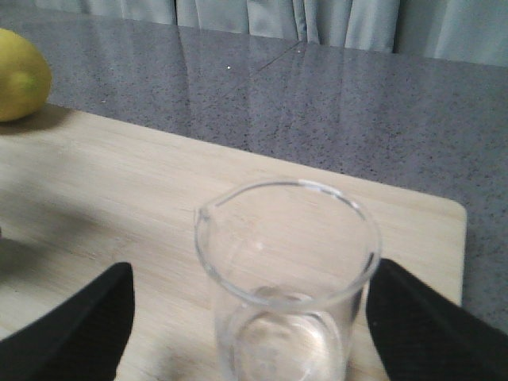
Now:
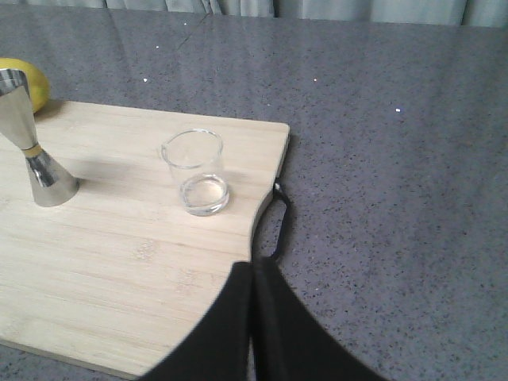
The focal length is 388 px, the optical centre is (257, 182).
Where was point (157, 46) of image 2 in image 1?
[229, 67]
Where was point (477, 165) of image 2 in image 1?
out of view
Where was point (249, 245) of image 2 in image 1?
out of view
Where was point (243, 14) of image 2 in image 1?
[348, 46]
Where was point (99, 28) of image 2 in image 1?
[160, 42]
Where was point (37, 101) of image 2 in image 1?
[21, 97]
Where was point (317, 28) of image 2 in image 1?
[460, 70]
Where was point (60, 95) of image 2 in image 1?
[78, 106]
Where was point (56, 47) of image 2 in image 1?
[100, 54]
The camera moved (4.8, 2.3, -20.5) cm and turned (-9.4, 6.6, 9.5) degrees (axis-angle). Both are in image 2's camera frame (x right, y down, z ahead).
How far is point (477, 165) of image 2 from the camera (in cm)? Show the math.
In image 1: out of view, so can't triangulate
Estimated depth ≈ 38.6 cm
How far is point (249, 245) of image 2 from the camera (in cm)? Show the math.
In image 1: out of view, so can't triangulate
Estimated depth ≈ 31.2 cm
